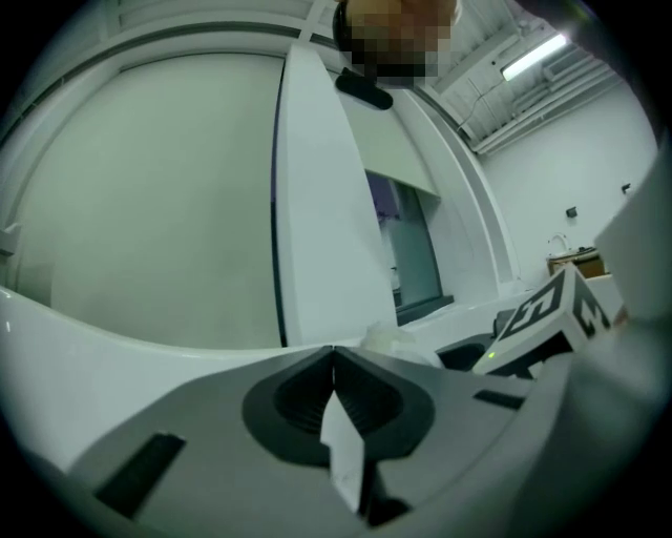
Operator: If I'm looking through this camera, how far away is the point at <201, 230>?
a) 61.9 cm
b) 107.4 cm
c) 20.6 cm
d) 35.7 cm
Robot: d
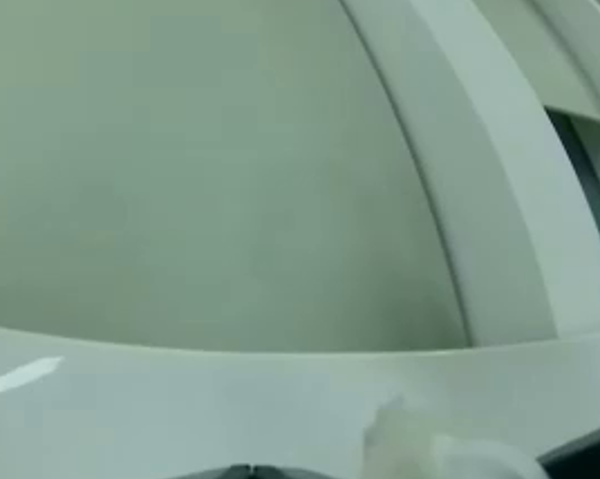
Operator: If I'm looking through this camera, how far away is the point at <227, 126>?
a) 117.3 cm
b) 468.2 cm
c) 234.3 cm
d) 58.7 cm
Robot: d
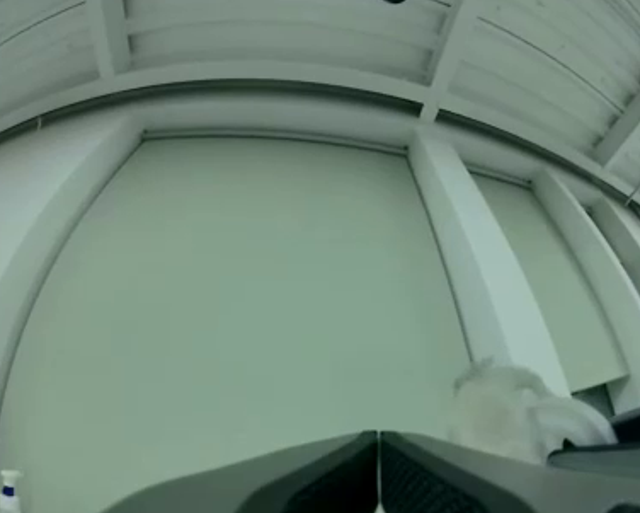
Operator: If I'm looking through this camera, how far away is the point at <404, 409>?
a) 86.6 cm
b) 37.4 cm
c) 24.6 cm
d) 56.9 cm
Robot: d
